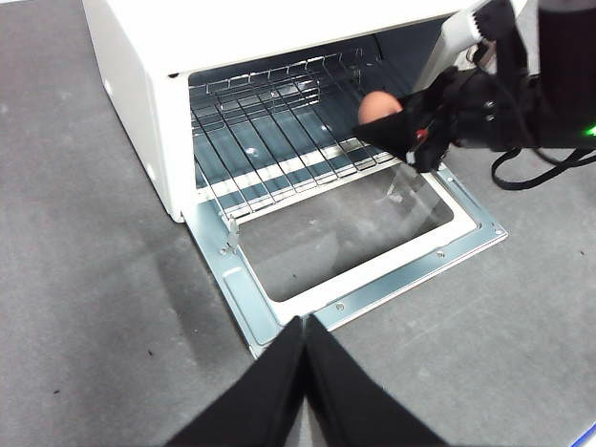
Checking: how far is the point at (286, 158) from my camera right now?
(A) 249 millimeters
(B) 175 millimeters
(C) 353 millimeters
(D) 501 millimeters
(D) 501 millimeters
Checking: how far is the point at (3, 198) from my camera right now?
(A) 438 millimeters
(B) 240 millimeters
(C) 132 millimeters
(A) 438 millimeters
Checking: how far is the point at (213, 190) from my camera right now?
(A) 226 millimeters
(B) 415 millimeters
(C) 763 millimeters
(B) 415 millimeters
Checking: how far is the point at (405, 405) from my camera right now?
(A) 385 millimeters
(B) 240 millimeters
(A) 385 millimeters
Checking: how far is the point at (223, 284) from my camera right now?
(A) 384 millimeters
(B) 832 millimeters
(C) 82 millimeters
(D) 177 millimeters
(A) 384 millimeters
